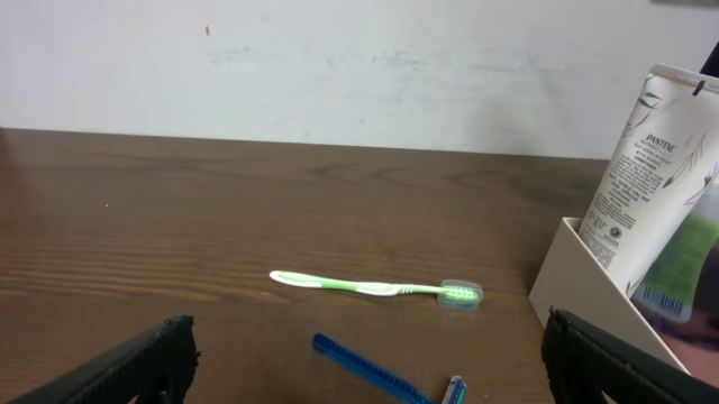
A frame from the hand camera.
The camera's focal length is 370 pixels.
Question: Would you disagree or agree with calling it a mistake to say the tube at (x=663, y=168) is left of the gripper from the camera's view? Answer in JSON.
Answer: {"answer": "agree"}

Question: A horizontal line sweeps down the photo from the top edge. Which of the green packet at (x=665, y=292) or the tube does it touch first? Answer in JSON.
Answer: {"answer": "the tube"}

Question: To keep a napkin apart from the green packet at (x=665, y=292), which side of the photo, left or right, should it be placed on? Answer in JSON.
Answer: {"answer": "left"}

Question: Should an alarm that triggers when the tube is left of the gripper in the camera view stay silent? Answer in JSON.
Answer: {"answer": "yes"}

